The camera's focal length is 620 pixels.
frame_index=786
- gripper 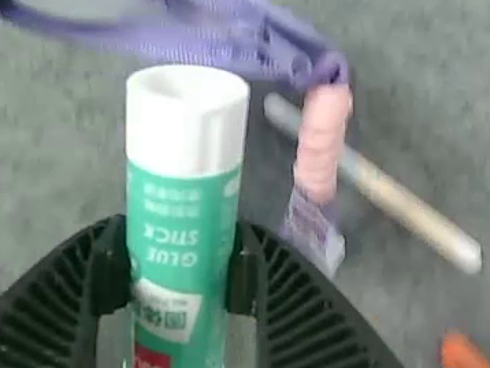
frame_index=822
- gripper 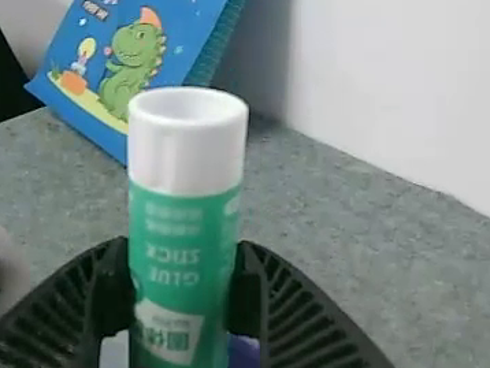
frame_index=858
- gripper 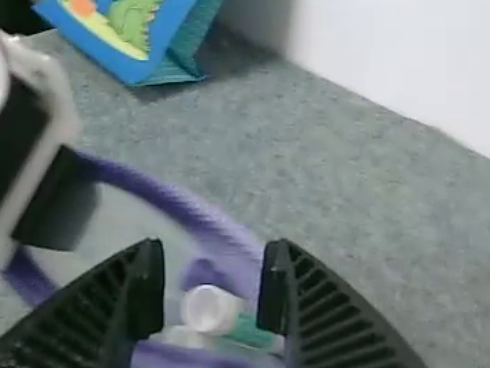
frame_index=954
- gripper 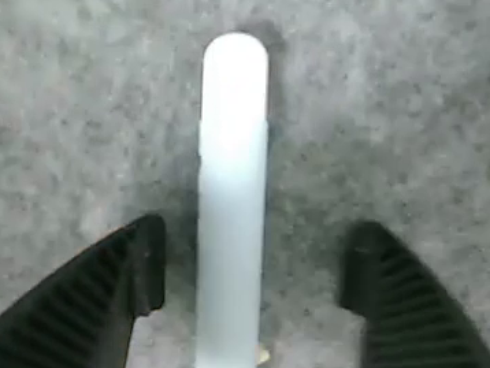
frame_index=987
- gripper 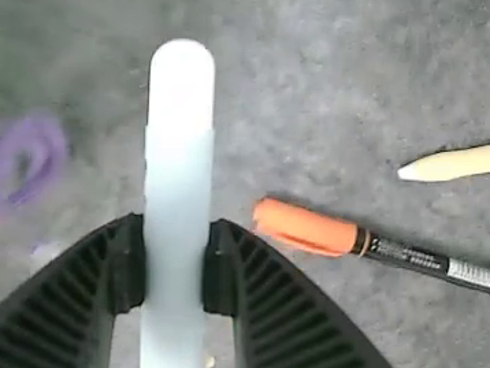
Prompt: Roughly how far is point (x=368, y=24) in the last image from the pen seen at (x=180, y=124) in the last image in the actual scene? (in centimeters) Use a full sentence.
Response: The actual distance between point (x=368, y=24) in the last image and the pen seen at (x=180, y=124) in the last image is close to 14.2 centimeters.

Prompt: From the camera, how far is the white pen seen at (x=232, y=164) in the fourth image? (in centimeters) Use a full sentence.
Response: In camera coordinates, the white pen seen at (x=232, y=164) in the fourth image has a depth of 11.1 centimeters.

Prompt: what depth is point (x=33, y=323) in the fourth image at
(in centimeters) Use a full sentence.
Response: The camera's distance to point (x=33, y=323) in the fourth image comes out to 9.5 centimeters.

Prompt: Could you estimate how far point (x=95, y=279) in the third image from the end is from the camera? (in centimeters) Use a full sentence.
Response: Relative to the camera, point (x=95, y=279) in the third image from the end sits at a depth of 11.1 centimeters.

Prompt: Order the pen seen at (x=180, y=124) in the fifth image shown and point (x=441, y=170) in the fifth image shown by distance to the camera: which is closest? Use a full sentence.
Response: For the pen seen at (x=180, y=124) in the fifth image shown versus point (x=441, y=170) in the fifth image shown, closer to the camera is the pen seen at (x=180, y=124) in the fifth image shown.

